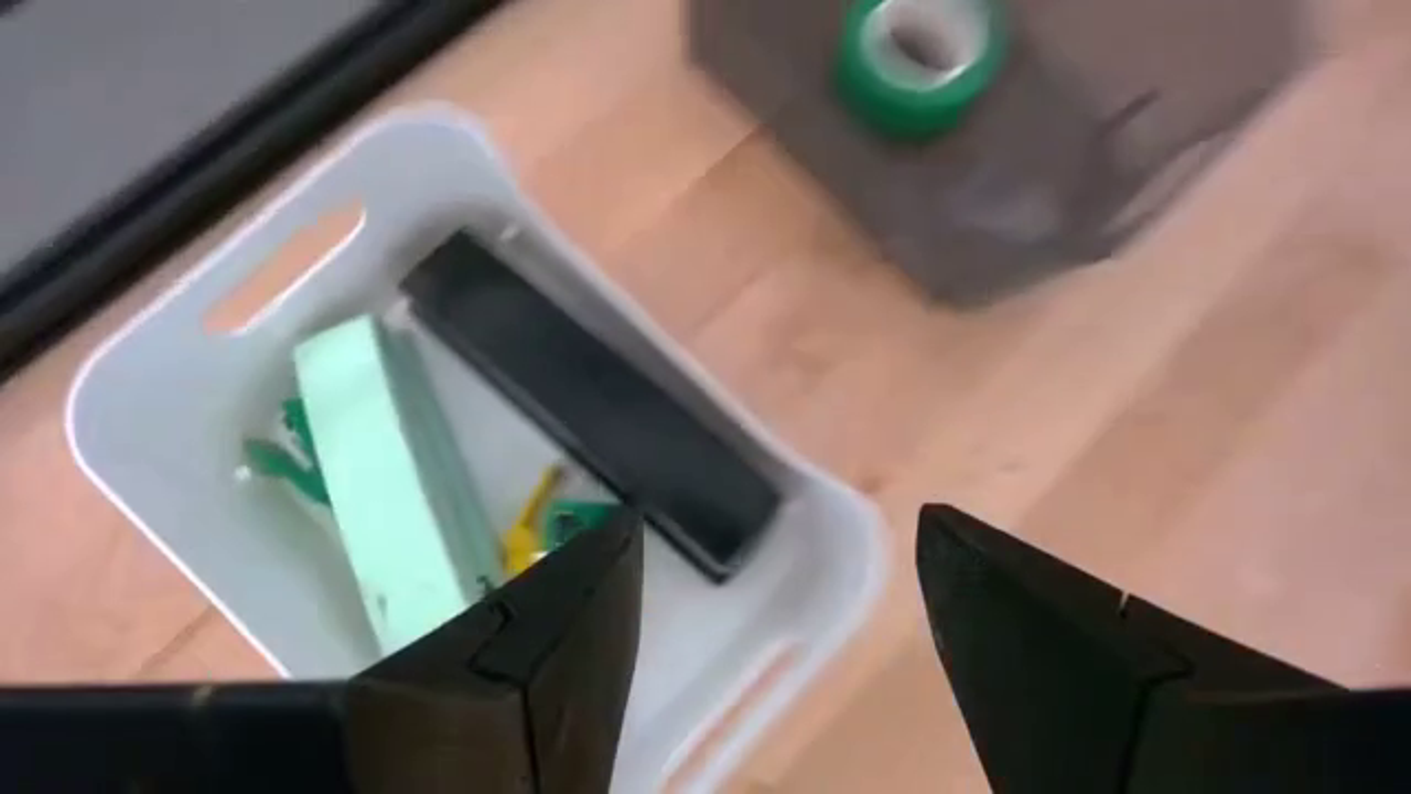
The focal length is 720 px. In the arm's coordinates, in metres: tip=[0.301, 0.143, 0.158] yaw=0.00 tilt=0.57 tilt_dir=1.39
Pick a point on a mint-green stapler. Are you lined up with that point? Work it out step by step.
Mint-green stapler: pixel (386, 477)
Where the gripper would land: (709, 541)
Error right in the image ≈ -0.094 m
Error up in the image ≈ 0.019 m
Image right, in the arm's axes = (cos(yaw), sin(yaw)) = (cos(0.00), sin(0.00)) = (1.000, 0.000)
Image up, in the arm's axes = (-sin(yaw), cos(yaw)) = (0.000, 1.000)
Move = error right * image right + error up * image up = -0.094 * (1.000, 0.000) + 0.019 * (0.000, 1.000) = (-0.094, 0.019) m
New position = tip + move = (0.301, 0.143) + (-0.094, 0.019) = (0.207, 0.162) m
Length of the move = sqrt((-0.094)^2 + 0.019^2) = 0.096 m
Lined up (within 0.02 m)? 0.096 >= 0.02, so no
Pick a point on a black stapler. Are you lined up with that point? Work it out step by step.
Black stapler: pixel (585, 395)
Where the gripper would land: (709, 541)
Error right in the image ≈ -0.037 m
Error up in the image ≈ 0.044 m
Image right, in the arm's axes = (cos(yaw), sin(yaw)) = (cos(0.00), sin(0.00)) = (1.000, 0.000)
Image up, in the arm's axes = (-sin(yaw), cos(yaw)) = (0.000, 1.000)
Move = error right * image right + error up * image up = -0.037 * (1.000, 0.000) + 0.044 * (0.000, 1.000) = (-0.037, 0.044) m
New position = tip + move = (0.301, 0.143) + (-0.037, 0.044) = (0.264, 0.187) m
Length of the move = sqrt((-0.037)^2 + 0.044^2) = 0.057 m
Lined up (within 0.02 m)? 0.057 >= 0.02, so no
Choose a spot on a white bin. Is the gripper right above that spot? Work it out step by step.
White bin: pixel (133, 373)
Where the gripper would land: (709, 541)
Error right in the image ≈ -0.164 m
Error up in the image ≈ 0.047 m
Image right, in the arm's axes = (cos(yaw), sin(yaw)) = (cos(0.00), sin(0.00)) = (1.000, 0.000)
Image up, in the arm's axes = (-sin(yaw), cos(yaw)) = (0.000, 1.000)
Move = error right * image right + error up * image up = -0.164 * (1.000, 0.000) + 0.047 * (0.000, 1.000) = (-0.164, 0.047) m
New position = tip + move = (0.301, 0.143) + (-0.164, 0.047) = (0.137, 0.190) m
Length of the move = sqrt((-0.164)^2 + 0.047^2) = 0.171 m
Lined up (within 0.02 m)? 0.171 >= 0.02, so no
